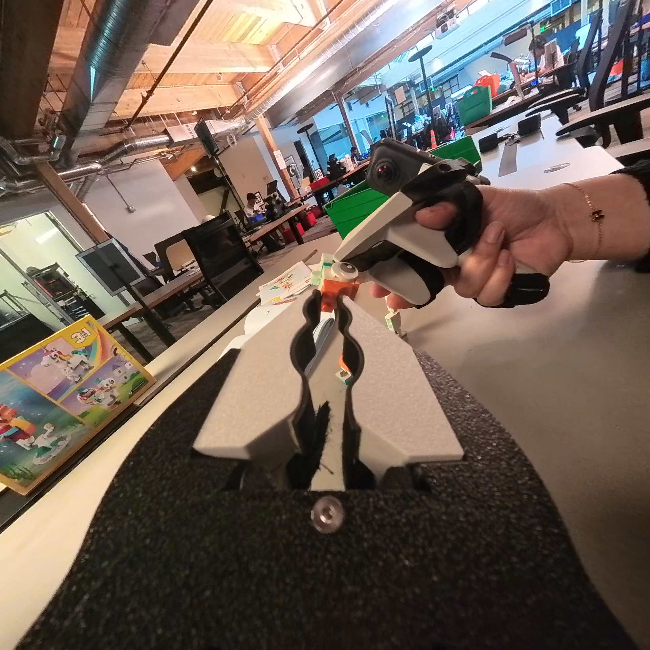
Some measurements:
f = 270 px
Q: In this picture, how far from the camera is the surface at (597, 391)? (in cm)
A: 16
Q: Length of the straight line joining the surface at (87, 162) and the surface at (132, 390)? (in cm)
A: 628
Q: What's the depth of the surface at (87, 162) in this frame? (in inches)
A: 182
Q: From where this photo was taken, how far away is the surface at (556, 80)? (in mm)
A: 3457
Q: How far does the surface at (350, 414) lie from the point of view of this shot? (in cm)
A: 7
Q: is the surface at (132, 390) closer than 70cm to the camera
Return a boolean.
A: True
